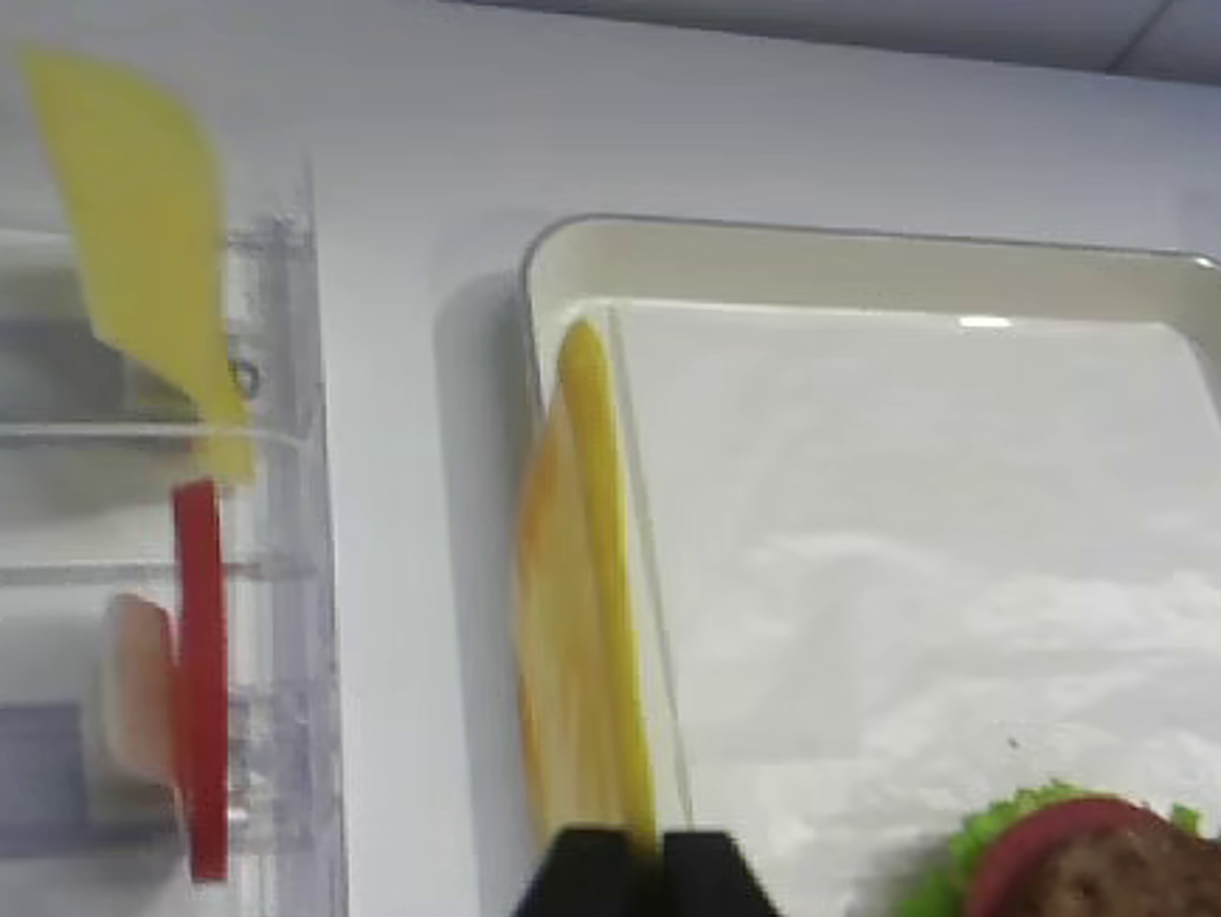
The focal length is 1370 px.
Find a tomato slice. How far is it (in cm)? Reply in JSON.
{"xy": [195, 679], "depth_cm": 25.2}
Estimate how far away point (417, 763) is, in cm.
33.3
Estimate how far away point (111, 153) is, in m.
0.294
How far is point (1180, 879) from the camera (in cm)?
31.8
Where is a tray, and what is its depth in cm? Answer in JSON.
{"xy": [859, 243], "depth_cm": 41.4}
